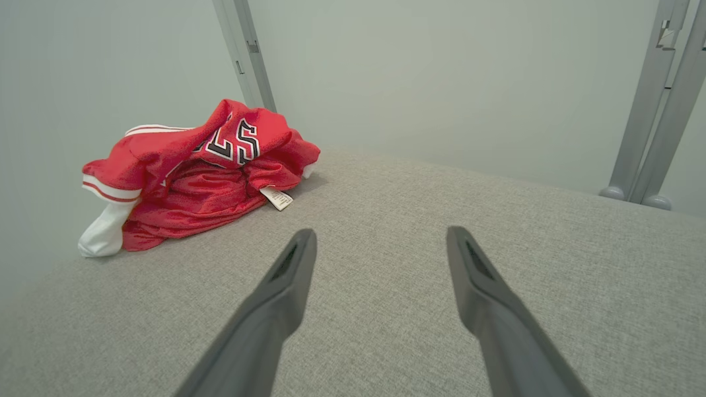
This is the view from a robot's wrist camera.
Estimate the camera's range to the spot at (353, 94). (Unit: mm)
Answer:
Roughly 849 millimeters.
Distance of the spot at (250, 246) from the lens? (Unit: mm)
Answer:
The depth is 318 millimeters.
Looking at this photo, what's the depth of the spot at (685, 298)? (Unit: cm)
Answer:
19.0 centimeters or so.
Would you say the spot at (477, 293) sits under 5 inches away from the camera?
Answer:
Yes.
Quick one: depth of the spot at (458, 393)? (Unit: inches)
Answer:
Approximately 6.6 inches.
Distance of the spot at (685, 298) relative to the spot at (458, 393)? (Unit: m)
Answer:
Just about 0.164 meters.
